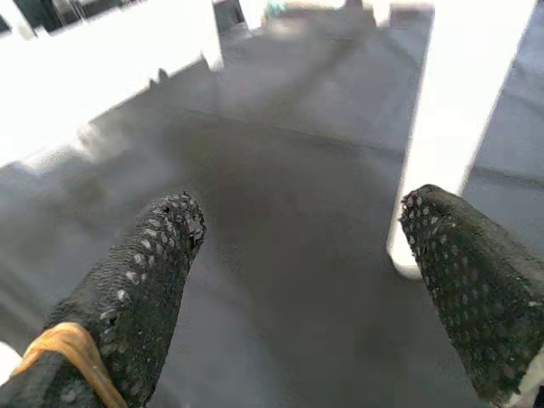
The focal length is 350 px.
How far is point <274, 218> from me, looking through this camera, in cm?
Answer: Somewhere near 23.3 centimetres.
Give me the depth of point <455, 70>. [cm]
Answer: Point <455, 70> sits about 11.2 centimetres away.
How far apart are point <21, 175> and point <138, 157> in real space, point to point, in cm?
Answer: It comes to 10.9 centimetres.
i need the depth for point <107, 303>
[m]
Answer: It's roughly 0.059 metres from the lens.
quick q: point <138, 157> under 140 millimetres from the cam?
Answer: No.
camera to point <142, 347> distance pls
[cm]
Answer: I'd say 6.3 centimetres.
